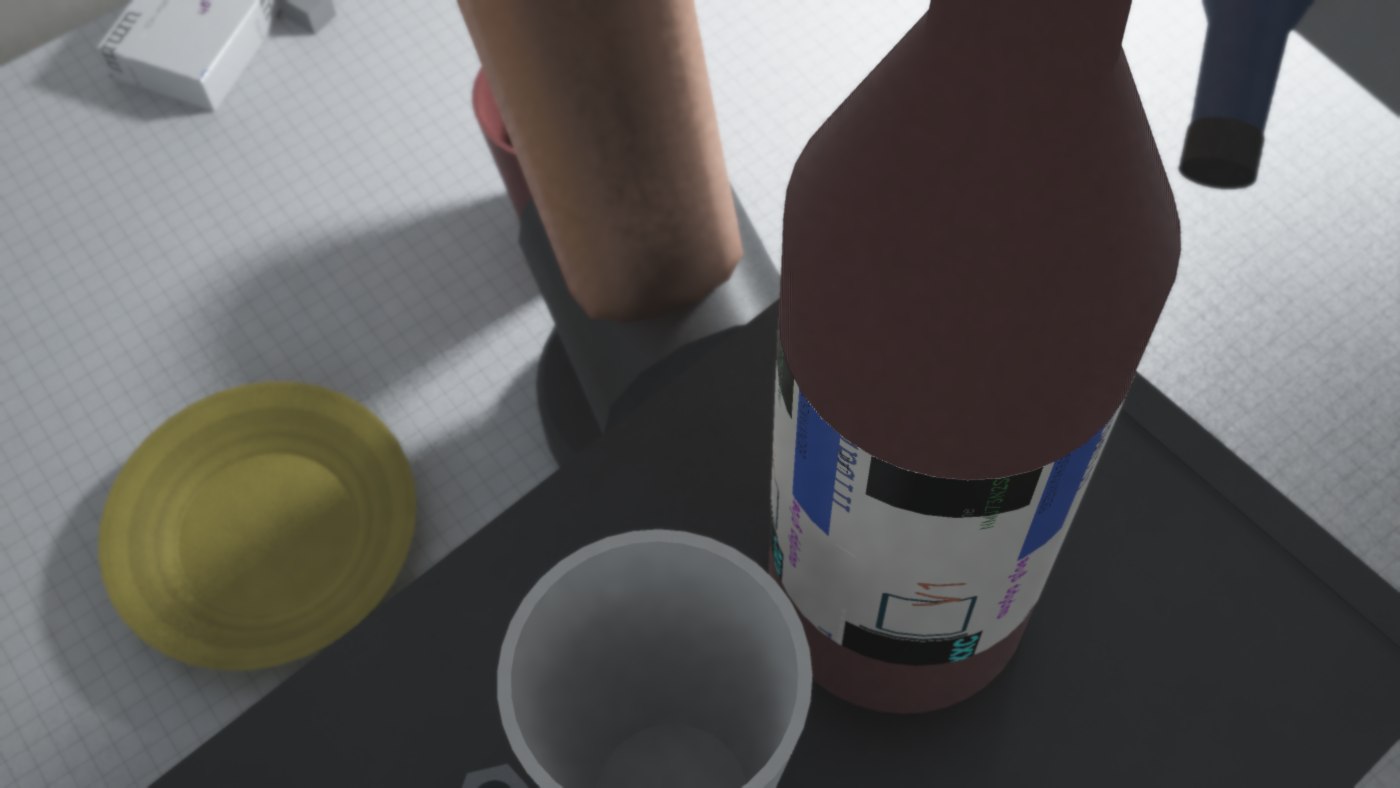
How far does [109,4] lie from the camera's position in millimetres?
1405

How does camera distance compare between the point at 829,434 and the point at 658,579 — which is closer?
the point at 829,434

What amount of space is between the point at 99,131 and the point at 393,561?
35.1 cm

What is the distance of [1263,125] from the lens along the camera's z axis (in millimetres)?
624

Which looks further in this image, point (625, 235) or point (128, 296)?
point (128, 296)

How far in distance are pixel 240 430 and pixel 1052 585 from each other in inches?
19.88

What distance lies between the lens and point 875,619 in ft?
1.30

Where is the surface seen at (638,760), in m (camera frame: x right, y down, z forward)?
(-0.017, 0.101, 0.445)

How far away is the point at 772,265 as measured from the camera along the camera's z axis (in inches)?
28.97

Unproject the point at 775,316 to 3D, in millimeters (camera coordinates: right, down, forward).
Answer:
(24, -25, 519)

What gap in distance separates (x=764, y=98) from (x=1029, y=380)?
0.69m

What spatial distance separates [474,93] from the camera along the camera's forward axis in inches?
32.20

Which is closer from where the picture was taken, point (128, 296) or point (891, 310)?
point (891, 310)

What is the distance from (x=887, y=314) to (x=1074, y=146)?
1.81 inches

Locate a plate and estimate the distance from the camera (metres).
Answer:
(257, 525), 0.822 metres

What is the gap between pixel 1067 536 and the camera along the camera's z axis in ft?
1.57

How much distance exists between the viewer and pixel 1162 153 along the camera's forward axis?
0.93 m

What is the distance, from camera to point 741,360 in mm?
511
